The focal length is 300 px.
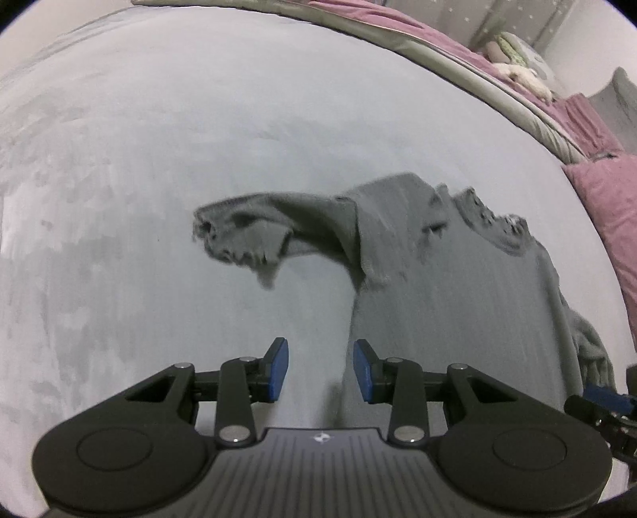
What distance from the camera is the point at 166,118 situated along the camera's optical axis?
278 millimetres

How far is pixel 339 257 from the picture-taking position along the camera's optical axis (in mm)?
250

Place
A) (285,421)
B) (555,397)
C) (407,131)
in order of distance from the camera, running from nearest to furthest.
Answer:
(285,421) < (555,397) < (407,131)

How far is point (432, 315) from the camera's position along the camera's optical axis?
0.25 meters

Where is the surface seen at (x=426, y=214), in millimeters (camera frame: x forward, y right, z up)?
(273, 102, 61)

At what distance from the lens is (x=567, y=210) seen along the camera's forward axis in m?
0.52

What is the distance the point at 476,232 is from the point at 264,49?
0.51 meters

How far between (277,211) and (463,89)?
84.6cm

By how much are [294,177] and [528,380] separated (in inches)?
12.80

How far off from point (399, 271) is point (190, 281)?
0.579 feet

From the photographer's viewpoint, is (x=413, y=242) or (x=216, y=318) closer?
(x=216, y=318)

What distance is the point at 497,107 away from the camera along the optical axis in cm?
69.9

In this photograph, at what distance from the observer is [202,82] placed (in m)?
0.34

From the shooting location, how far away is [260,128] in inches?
12.18

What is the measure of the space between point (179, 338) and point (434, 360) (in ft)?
0.64

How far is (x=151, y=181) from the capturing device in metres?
0.23

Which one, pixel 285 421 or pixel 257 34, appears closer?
pixel 285 421

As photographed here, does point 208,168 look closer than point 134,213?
No

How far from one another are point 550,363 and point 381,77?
0.60 metres

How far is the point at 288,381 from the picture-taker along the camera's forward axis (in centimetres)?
18.9

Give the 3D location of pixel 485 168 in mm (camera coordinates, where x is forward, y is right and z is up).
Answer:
(443, 289, 192)

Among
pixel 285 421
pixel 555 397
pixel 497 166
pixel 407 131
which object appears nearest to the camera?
pixel 285 421

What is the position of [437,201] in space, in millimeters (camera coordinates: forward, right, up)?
(293, 124, 80)
